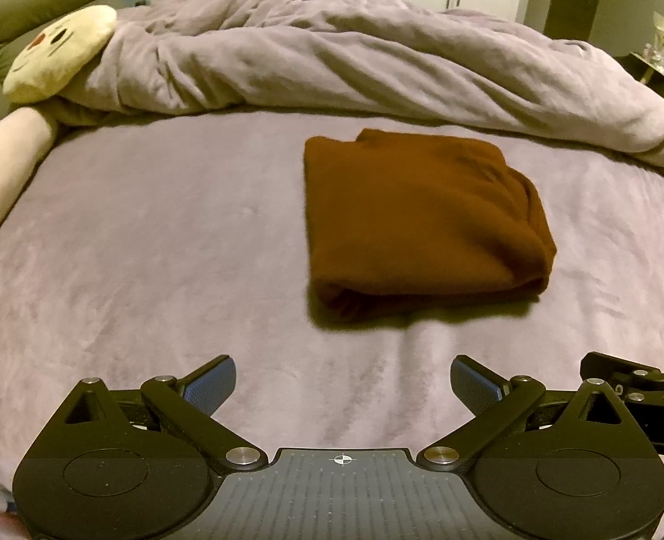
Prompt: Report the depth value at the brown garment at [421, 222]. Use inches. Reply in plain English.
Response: Roughly 10.4 inches.

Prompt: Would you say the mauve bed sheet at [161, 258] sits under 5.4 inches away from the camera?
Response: no

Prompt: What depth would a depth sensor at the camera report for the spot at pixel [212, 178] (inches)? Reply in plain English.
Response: Roughly 15.6 inches.

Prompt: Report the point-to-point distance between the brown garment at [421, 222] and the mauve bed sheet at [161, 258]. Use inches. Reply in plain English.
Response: Best guess: 10.0 inches.

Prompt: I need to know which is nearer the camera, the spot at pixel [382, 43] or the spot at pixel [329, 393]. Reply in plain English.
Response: Looks like the spot at pixel [329, 393].

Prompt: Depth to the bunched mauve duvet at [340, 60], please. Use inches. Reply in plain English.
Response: About 17.7 inches from the camera.

